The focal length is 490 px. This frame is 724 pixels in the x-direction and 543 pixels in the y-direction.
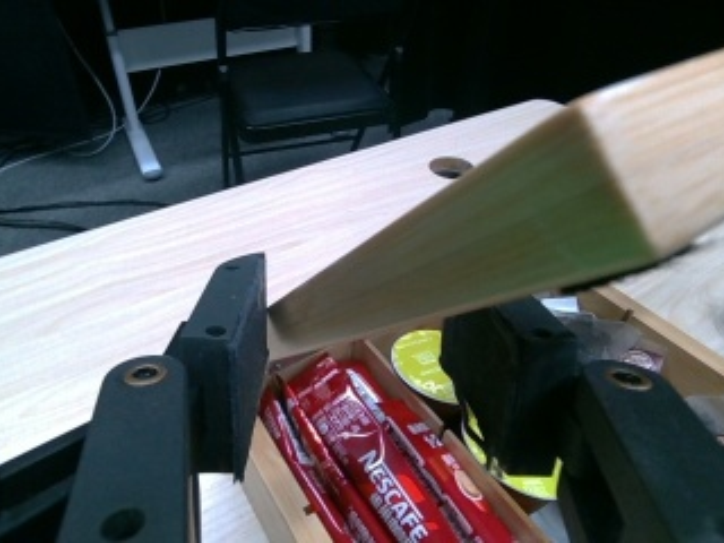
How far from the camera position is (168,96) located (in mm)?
2189

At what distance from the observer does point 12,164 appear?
168.7 cm

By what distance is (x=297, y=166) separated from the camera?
170.8cm

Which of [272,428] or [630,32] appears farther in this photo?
[630,32]

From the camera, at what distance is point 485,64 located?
156.1 centimetres

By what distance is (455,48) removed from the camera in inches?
66.17

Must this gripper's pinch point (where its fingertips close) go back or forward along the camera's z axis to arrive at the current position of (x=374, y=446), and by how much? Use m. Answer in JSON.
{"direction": "forward", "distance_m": 0.093}

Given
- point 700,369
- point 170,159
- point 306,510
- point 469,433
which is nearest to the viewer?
point 306,510

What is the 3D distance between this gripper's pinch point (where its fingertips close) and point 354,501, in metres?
0.12

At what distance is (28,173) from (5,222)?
1.034 ft

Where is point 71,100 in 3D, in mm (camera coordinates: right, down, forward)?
(-950, -560, 1518)

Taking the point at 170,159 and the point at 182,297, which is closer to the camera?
the point at 182,297

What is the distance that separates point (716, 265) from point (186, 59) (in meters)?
1.86

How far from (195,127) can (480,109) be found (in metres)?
1.13

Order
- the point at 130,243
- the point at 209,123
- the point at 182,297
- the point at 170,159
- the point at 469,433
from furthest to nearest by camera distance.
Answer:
1. the point at 209,123
2. the point at 170,159
3. the point at 130,243
4. the point at 182,297
5. the point at 469,433

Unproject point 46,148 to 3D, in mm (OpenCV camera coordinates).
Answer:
(-1217, -477, 1783)

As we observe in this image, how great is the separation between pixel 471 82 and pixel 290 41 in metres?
0.83

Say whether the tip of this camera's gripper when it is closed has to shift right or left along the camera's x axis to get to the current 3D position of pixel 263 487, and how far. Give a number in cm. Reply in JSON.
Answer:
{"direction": "left", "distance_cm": 4.0}

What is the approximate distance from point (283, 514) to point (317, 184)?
37.4 cm

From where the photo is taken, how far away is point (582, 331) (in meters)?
0.29

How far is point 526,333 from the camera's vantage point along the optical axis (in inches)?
2.92

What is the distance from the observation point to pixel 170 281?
1.274 feet

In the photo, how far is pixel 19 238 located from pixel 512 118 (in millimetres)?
1412

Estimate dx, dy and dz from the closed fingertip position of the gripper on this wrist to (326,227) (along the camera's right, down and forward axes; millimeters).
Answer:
(-32, -48, 342)

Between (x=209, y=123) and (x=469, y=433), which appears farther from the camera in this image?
(x=209, y=123)

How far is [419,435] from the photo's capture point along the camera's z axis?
0.707 ft

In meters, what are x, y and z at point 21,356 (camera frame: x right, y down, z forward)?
(-0.238, 0.059, 0.321)
